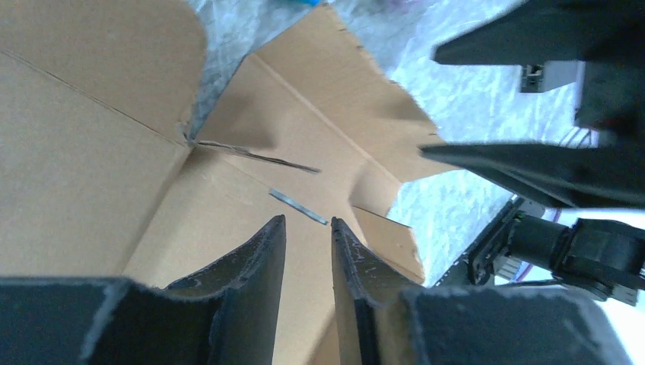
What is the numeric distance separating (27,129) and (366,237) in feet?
0.76

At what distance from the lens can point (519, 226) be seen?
0.43 metres

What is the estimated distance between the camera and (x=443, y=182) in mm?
345

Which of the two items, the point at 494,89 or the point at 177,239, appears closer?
the point at 177,239

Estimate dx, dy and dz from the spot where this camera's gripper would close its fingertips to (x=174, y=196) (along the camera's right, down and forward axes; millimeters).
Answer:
(-78, -11, 38)

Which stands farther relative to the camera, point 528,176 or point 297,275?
point 297,275

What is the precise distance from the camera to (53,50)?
14.1 cm

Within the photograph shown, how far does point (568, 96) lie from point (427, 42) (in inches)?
14.01

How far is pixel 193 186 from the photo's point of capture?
193 millimetres

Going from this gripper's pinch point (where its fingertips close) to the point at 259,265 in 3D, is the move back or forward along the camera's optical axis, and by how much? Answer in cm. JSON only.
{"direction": "back", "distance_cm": 6.0}

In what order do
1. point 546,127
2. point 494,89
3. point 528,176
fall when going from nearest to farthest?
point 528,176 < point 494,89 < point 546,127

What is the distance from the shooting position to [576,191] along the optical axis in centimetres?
14.6

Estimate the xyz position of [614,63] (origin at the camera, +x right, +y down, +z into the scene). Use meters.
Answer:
(0.136, -0.056, 0.151)

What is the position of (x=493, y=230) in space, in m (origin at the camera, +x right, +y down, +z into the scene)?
(0.228, 0.060, 0.433)

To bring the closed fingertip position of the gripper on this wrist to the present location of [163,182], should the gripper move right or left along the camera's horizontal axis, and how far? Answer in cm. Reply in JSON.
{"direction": "left", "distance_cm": 8.2}

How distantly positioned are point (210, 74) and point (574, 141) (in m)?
0.61

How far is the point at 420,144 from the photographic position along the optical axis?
0.23 metres

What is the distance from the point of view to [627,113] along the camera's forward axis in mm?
140

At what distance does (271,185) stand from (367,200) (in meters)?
0.10

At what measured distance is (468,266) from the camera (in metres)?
0.41

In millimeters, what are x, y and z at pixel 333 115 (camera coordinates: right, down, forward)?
(8, -49, 232)

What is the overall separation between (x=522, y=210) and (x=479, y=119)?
0.569ft

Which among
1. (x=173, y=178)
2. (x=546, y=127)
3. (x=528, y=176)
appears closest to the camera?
(x=528, y=176)

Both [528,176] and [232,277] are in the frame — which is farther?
[528,176]

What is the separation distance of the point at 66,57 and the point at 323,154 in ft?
0.51

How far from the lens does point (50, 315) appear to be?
3.2 cm

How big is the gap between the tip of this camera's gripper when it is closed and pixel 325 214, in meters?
0.11
